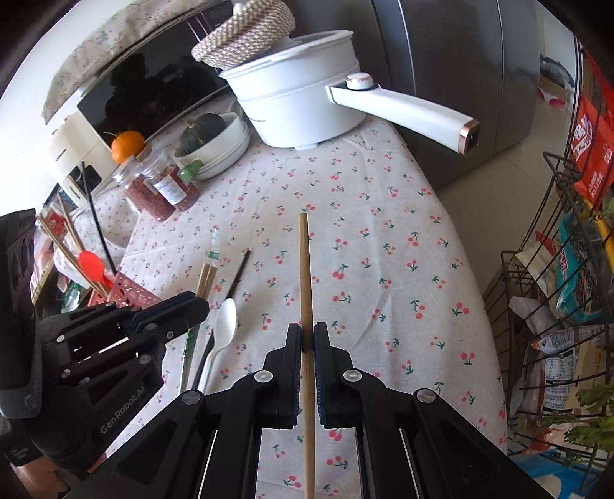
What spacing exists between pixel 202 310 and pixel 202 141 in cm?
36.2

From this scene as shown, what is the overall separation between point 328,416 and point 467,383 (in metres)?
0.16

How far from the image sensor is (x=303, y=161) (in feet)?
1.16

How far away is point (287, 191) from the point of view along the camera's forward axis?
328 mm

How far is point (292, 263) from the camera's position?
264 mm

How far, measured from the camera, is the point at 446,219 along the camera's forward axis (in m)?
0.23

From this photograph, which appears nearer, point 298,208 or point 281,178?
point 298,208

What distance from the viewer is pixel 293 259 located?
0.877ft

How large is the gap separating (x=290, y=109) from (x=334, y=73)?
8.7 cm

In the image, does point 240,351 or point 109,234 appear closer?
point 240,351

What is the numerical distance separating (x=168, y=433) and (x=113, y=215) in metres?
0.74

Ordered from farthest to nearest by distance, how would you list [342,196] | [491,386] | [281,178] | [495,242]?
[495,242]
[281,178]
[342,196]
[491,386]

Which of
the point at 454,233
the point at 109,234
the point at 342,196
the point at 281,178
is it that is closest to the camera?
the point at 454,233

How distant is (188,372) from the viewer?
230mm

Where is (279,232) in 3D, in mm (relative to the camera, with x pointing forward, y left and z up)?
(295, 37, 48)

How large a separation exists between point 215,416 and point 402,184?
0.990ft

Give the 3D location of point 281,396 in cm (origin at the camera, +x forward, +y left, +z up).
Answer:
(6.8, 0.9, -4.1)

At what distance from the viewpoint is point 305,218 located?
160 mm

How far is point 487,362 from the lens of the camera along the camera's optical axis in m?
0.15

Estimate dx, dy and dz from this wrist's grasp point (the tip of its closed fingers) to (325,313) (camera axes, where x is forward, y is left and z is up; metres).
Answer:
(0.094, -0.015, -0.005)

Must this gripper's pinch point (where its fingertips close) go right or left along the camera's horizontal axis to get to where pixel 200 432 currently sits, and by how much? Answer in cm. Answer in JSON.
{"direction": "left", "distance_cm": 3.5}

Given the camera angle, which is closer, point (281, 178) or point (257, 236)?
point (257, 236)

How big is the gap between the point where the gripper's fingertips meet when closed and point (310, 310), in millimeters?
14

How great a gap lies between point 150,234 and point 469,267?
1.749 feet

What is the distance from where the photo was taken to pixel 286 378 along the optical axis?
0.249 ft

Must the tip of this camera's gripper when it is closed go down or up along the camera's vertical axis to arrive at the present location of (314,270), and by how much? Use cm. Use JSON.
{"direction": "up", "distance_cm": 3.6}

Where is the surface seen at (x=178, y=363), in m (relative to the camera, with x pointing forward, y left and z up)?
(0.244, 0.161, -0.115)
